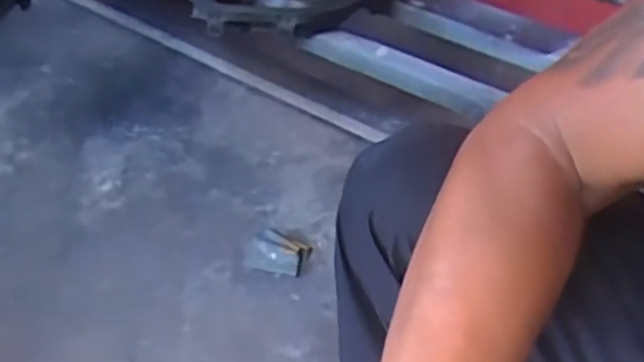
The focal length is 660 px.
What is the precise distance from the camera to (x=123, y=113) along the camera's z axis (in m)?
1.129

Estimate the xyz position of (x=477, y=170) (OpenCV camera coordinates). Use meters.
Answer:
(0.078, -0.005, 0.330)

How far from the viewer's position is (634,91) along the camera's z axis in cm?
29.1

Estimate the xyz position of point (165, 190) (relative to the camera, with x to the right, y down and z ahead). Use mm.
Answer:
(-243, 14, 1016)

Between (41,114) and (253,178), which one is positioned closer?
(253,178)

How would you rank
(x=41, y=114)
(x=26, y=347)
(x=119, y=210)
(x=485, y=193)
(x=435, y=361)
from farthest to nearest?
(x=41, y=114)
(x=119, y=210)
(x=26, y=347)
(x=485, y=193)
(x=435, y=361)

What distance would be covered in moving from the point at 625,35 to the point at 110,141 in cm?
92.4

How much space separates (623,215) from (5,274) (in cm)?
83.0

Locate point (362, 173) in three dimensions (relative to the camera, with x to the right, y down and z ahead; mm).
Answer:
(27, -5, 433)

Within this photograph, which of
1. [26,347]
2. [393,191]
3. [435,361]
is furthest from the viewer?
[26,347]

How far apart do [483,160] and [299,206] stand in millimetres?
660

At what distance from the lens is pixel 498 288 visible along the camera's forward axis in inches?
11.81

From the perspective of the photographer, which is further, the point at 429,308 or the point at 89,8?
the point at 89,8

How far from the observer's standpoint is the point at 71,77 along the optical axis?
121.6 centimetres

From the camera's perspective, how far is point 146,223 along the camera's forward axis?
975 millimetres

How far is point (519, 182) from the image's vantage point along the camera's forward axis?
314mm

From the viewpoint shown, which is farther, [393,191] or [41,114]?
[41,114]

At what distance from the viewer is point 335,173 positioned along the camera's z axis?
1029mm

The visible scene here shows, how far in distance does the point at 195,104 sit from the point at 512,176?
89.0cm

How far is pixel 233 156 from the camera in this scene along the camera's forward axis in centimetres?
104.5

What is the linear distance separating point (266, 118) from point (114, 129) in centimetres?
25.7

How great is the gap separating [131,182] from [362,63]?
0.502 m

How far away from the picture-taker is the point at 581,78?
1.038ft
